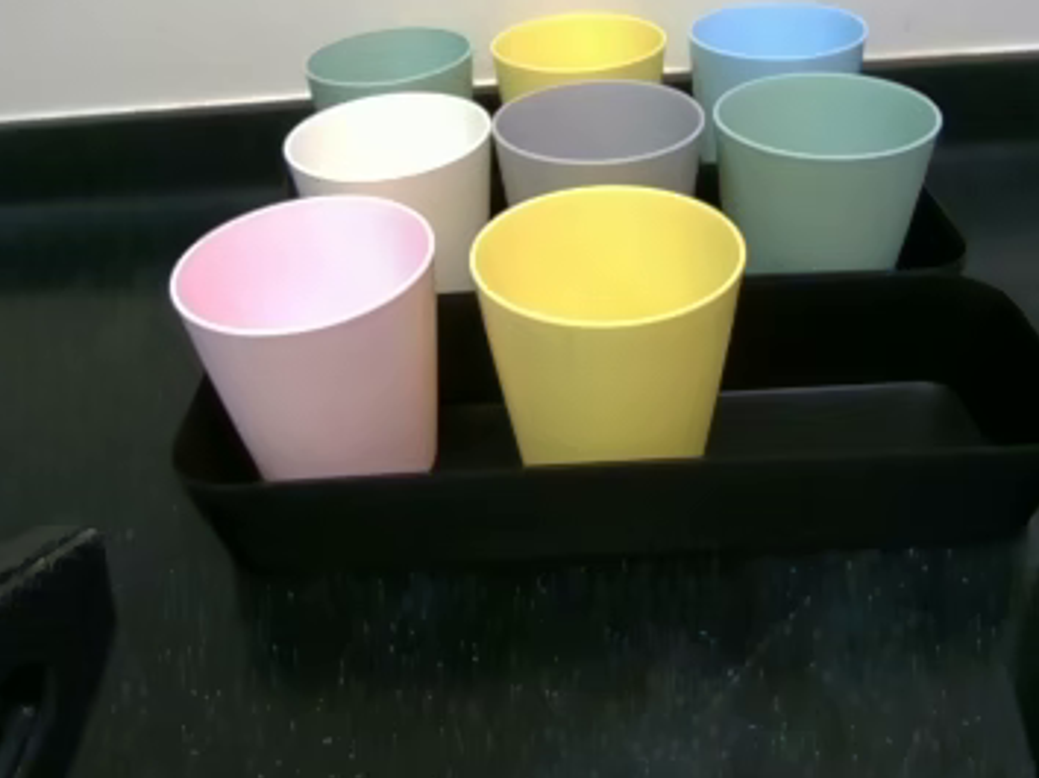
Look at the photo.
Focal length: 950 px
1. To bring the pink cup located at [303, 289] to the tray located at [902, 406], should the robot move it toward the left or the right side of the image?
right
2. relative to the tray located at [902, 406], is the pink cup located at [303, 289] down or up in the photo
up
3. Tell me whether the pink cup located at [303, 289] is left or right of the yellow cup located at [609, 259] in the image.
left
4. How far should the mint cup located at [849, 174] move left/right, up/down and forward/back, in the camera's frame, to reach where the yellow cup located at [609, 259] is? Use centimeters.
8.3 cm left, 3.0 cm down and 1.5 cm back
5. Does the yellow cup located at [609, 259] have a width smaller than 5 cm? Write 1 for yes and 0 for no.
0
